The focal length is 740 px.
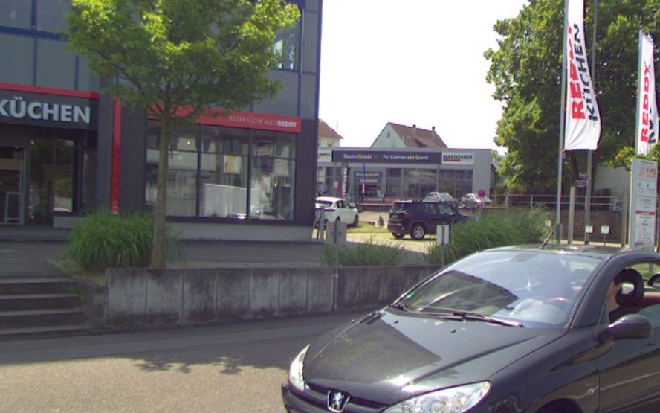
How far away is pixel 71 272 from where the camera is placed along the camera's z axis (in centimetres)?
1074

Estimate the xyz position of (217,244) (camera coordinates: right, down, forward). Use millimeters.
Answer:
(-3051, 1002, 20212)

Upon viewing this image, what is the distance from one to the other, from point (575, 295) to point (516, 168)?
193ft

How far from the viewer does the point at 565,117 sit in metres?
17.9

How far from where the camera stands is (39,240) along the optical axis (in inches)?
700

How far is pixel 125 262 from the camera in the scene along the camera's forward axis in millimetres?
11117

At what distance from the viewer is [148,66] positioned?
982cm

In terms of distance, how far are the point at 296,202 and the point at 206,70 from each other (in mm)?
12734

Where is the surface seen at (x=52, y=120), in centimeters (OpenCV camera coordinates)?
(-720, -213, 1956)

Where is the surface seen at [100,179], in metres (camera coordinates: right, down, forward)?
(-5.75, -0.63, 18.80)

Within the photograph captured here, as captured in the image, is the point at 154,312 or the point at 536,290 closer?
the point at 536,290

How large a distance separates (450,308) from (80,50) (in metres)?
7.34

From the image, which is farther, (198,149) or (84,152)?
(84,152)

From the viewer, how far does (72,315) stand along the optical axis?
8947 millimetres

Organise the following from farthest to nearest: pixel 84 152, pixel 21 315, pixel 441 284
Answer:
1. pixel 84 152
2. pixel 21 315
3. pixel 441 284

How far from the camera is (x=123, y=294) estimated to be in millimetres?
9057

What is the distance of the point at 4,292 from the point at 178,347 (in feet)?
8.72

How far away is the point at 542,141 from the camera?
48.5 metres

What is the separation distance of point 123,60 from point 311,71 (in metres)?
13.6

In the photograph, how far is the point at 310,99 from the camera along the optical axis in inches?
891

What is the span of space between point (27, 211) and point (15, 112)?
3.06m

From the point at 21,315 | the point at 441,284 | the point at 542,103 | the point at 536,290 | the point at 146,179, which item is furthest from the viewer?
the point at 542,103

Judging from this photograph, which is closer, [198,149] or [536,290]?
[536,290]
